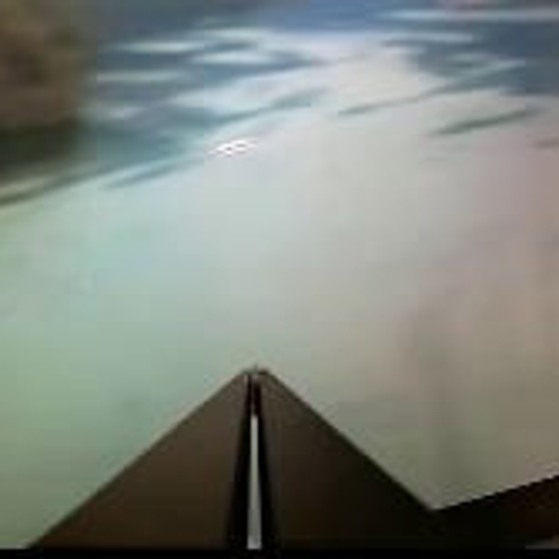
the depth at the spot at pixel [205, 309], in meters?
The spot at pixel [205, 309] sits about 0.305 meters away.
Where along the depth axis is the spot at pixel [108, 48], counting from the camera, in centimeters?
Somewhere near 27.6 centimeters.
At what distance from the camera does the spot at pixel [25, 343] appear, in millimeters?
About 278 millimeters from the camera.
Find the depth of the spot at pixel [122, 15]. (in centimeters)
Maybe 27.6 centimeters.
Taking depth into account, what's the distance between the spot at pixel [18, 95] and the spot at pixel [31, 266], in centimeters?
5.8 centimeters or so.
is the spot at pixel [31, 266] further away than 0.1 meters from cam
Yes
